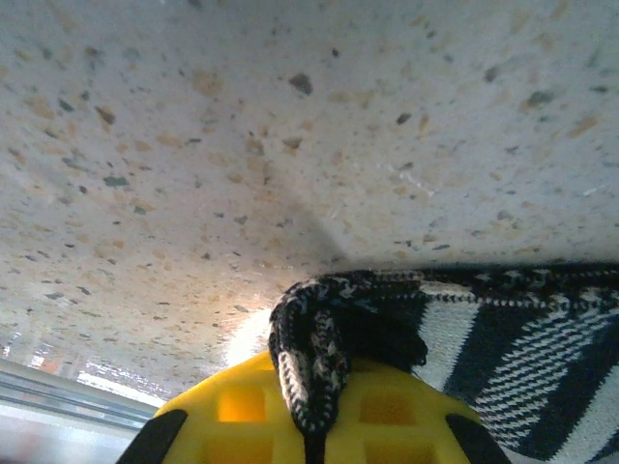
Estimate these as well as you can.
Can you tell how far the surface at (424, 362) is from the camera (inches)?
It's about 3.5 in away.
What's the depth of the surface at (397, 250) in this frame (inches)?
It's roughly 2.9 in from the lens.
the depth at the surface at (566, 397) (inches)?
3.8 in from the camera.
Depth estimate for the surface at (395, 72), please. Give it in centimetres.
I'd estimate 4.4 cm.
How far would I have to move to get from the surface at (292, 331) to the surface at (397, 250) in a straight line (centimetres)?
Approximately 2.5 cm.
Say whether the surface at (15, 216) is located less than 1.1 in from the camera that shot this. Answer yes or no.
No.
